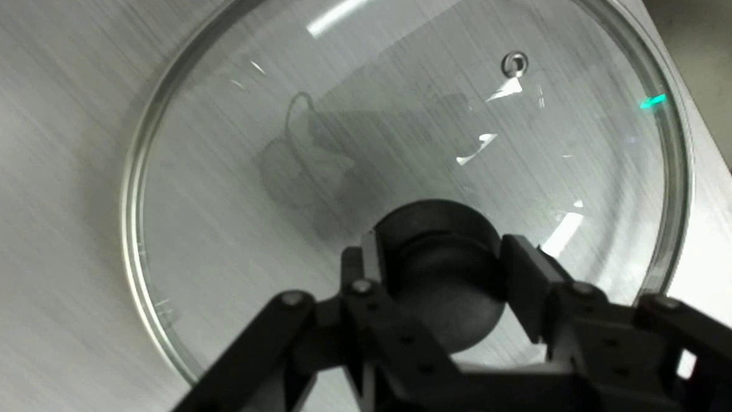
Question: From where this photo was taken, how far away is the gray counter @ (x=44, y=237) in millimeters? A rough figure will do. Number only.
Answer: 215

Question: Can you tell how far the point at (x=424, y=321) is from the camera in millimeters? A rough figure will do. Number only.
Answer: 158

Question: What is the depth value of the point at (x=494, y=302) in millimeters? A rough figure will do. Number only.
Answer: 161

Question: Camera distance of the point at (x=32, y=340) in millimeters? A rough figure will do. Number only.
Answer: 230

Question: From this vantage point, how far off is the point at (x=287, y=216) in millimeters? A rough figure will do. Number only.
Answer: 222

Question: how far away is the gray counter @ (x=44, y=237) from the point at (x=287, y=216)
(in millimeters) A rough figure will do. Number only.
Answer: 117

